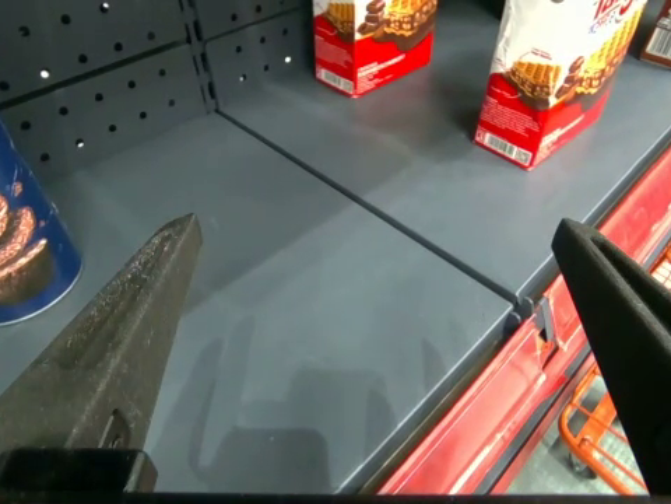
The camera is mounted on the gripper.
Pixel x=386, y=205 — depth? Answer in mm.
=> 282
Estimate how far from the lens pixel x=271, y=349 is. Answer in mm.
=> 218
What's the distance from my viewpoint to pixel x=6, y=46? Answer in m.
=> 0.267
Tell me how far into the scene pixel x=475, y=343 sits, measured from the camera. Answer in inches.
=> 8.9
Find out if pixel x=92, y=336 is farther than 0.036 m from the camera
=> Yes.
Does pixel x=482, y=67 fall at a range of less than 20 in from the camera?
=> Yes.
